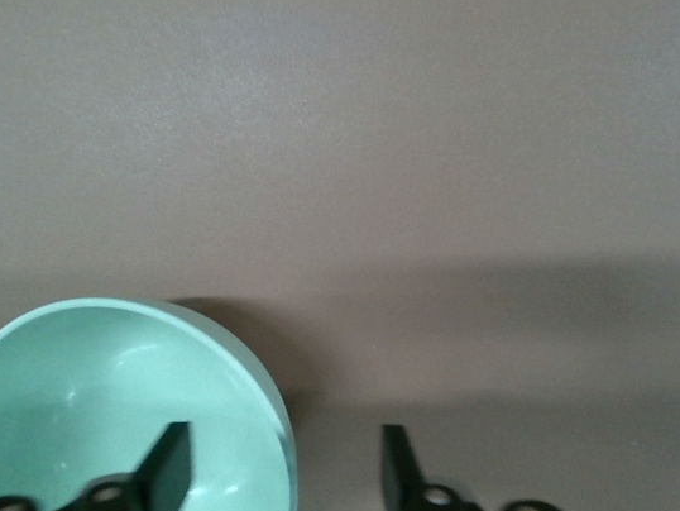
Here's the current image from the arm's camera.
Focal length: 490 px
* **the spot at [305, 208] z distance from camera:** 21 cm
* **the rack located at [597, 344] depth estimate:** rack not found
